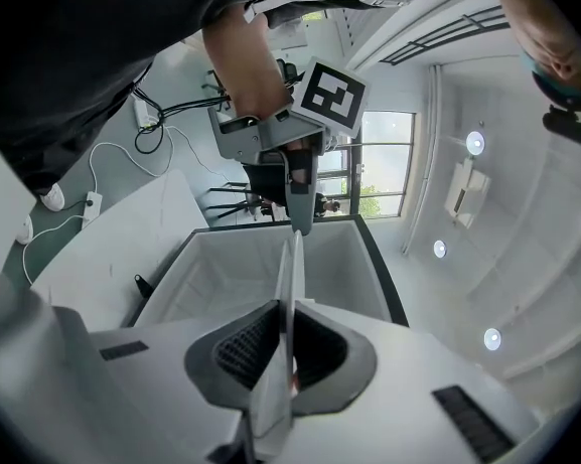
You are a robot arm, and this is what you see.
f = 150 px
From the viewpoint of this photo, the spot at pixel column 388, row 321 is 16 cm away.
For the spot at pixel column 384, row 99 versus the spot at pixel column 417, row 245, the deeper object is the spot at pixel column 417, row 245.
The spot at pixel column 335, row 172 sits 419 cm from the camera.
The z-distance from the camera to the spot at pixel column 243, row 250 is 39 cm.
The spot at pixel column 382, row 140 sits 344 cm from the camera.
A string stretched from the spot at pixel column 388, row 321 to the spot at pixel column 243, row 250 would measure 35 cm.
